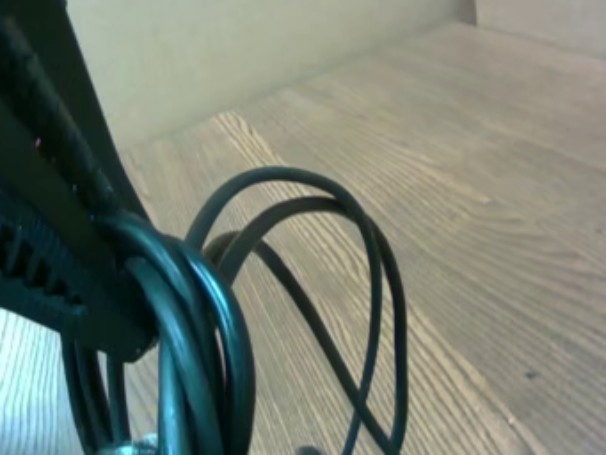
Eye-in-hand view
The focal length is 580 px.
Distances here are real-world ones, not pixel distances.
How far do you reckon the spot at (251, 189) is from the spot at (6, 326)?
11.7 inches
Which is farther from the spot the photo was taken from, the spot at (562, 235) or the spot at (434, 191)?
the spot at (434, 191)
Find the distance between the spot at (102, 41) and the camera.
31.0 inches
